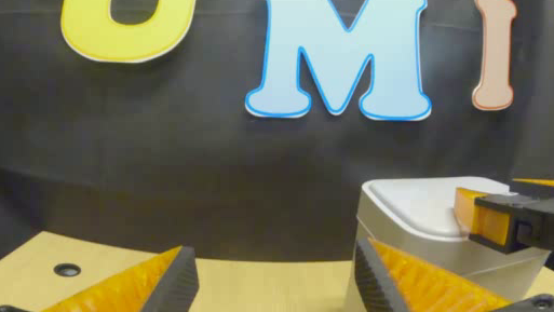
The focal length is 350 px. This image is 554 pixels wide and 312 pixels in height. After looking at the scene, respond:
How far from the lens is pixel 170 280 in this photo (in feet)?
0.40

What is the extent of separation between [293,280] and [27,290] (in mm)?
498

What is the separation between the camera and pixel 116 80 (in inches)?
23.90

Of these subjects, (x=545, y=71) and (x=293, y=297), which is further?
(x=545, y=71)

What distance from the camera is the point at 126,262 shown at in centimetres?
63.1

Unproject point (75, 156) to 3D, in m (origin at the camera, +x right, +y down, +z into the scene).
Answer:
(-0.412, 0.017, 0.627)

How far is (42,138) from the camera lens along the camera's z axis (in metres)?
0.61

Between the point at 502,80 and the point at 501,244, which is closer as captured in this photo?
the point at 501,244

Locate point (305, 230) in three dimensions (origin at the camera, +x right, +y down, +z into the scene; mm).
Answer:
(60, 184, 731)

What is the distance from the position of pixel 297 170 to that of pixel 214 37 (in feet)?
1.12

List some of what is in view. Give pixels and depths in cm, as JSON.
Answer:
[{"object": "bin", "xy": [415, 212], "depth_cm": 33.9}]

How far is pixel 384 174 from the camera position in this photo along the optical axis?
73.0 centimetres

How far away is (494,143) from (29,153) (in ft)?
3.62

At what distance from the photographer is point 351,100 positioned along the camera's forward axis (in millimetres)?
685

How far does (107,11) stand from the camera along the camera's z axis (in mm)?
576

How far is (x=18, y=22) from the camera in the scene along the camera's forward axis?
54.5cm

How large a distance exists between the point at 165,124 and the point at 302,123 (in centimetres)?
26.9
